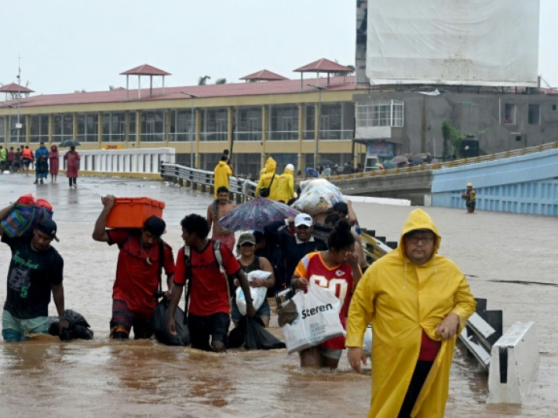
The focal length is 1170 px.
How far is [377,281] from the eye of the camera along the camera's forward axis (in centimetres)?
635

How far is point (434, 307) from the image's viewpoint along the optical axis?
6.22 m

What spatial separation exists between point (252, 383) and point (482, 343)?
2.17m

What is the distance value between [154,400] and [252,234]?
4.29 metres

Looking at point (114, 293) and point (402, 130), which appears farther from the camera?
point (402, 130)

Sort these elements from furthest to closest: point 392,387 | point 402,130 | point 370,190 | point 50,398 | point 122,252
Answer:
point 402,130 → point 370,190 → point 122,252 → point 50,398 → point 392,387

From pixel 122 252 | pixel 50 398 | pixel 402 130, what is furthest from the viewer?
pixel 402 130

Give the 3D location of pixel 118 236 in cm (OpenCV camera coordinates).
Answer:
(-147, 25, 1076)

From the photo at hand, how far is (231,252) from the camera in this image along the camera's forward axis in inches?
411

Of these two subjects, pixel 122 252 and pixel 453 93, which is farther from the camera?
pixel 453 93

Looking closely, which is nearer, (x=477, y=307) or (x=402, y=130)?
(x=477, y=307)

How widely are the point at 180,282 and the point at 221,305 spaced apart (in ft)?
1.74

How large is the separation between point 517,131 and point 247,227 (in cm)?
5483

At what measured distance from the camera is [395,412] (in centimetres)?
612

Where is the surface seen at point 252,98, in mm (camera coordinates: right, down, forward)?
(-1638, -6795, 71838)

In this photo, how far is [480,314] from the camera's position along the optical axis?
10.5m

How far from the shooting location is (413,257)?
6.21 m

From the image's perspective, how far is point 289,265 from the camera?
38.7 feet

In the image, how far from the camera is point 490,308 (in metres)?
15.1

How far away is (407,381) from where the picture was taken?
6.15 metres

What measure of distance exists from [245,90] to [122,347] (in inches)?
2548

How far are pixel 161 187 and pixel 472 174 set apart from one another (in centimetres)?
1408

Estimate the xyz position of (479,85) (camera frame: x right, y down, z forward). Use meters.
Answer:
(12.27, -7.55, 71.54)
